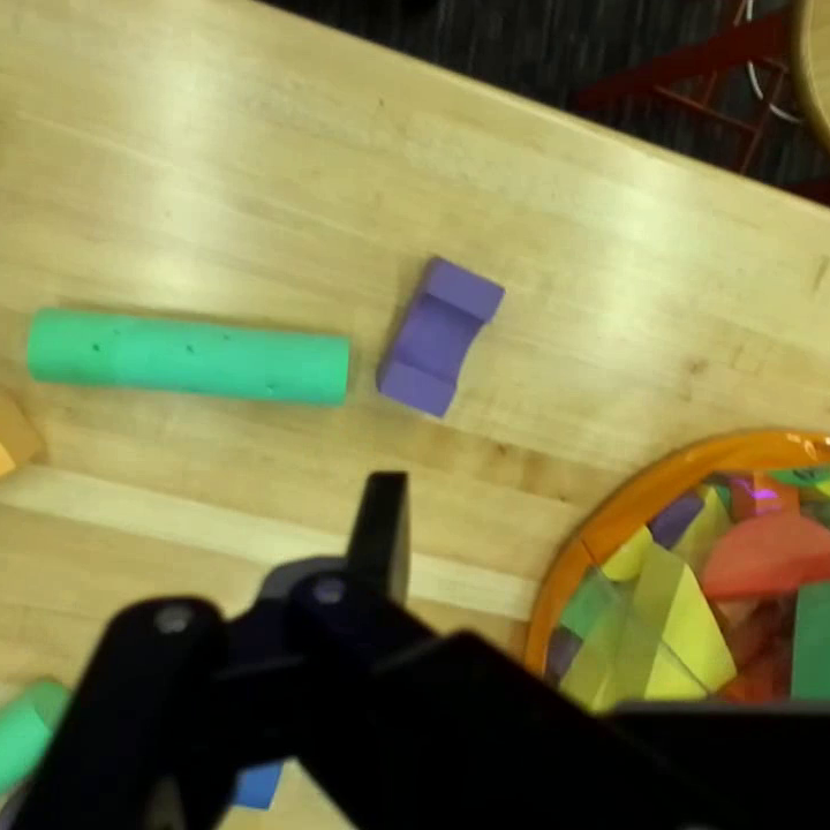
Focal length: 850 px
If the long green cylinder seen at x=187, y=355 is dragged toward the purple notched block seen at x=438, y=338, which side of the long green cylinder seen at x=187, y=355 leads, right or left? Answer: right
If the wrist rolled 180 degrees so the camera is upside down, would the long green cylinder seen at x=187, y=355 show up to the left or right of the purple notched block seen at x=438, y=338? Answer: right
